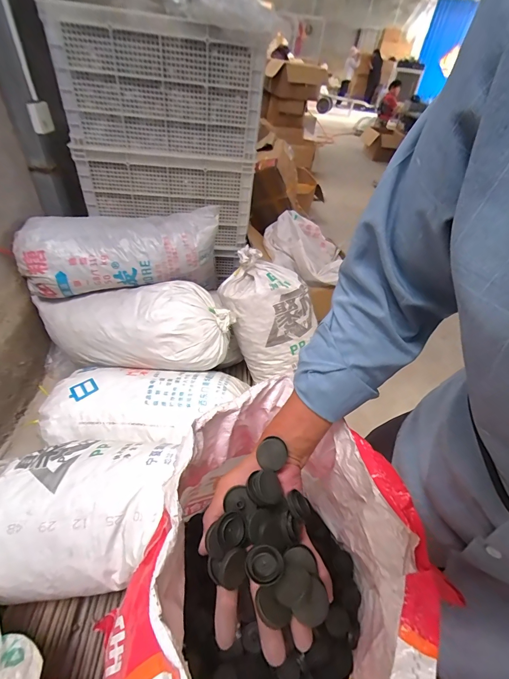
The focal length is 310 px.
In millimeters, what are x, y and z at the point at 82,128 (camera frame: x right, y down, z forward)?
(-706, -868, 1288)

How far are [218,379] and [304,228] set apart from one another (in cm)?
96.0

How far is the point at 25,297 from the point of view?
1.304 meters

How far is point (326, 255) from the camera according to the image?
174.2cm

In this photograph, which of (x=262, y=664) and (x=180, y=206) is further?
(x=180, y=206)

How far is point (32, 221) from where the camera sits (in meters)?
1.191

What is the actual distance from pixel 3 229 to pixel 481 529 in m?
1.586

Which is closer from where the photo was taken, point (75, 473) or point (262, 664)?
point (262, 664)

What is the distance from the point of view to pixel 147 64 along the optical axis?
1.144 m

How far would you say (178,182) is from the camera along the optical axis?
1.379 metres

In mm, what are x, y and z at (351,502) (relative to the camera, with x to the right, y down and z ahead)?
(129, 218, 419)

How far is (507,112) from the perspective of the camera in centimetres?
16.6

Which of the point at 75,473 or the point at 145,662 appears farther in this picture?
the point at 75,473

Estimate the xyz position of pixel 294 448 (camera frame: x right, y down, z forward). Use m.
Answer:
(0.045, 0.124, 0.356)

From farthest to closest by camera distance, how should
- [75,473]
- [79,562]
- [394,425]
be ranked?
[75,473], [79,562], [394,425]

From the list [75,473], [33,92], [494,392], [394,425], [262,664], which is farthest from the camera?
[33,92]

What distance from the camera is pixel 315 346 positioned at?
1.208 ft

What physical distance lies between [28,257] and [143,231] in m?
0.423

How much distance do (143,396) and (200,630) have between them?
0.730m

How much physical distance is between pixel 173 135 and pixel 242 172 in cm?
31.0

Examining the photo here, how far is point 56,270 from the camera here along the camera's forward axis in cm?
117.9

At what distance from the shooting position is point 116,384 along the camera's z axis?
109.9cm

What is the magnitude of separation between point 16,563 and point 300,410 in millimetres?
829
